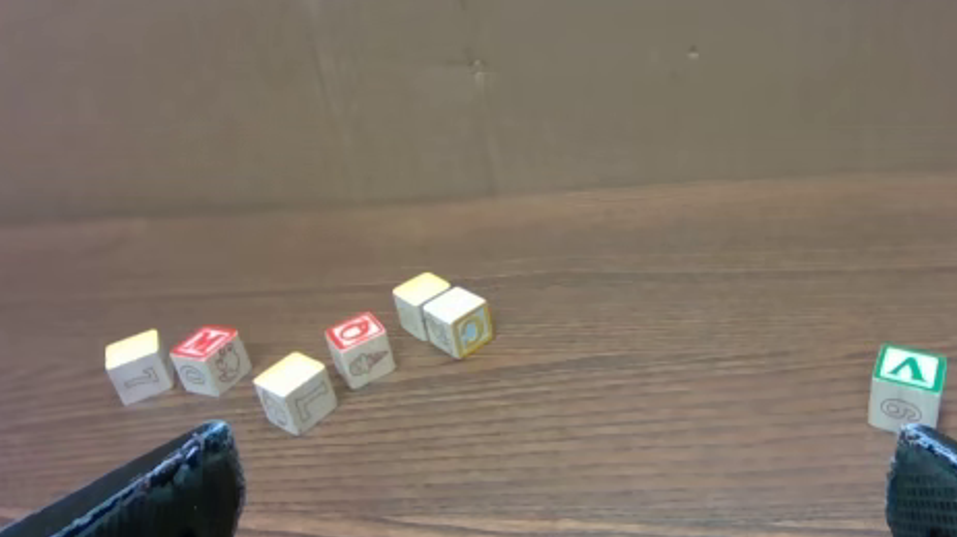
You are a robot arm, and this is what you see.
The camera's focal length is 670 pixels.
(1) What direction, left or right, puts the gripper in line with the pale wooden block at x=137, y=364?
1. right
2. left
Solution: 2. left
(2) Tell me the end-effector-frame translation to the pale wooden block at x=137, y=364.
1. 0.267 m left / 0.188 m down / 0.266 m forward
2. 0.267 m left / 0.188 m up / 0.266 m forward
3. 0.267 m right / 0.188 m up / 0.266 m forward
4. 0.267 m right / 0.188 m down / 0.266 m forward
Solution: 1. 0.267 m left / 0.188 m down / 0.266 m forward
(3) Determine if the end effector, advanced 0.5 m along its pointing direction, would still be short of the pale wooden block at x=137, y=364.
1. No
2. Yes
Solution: 1. No
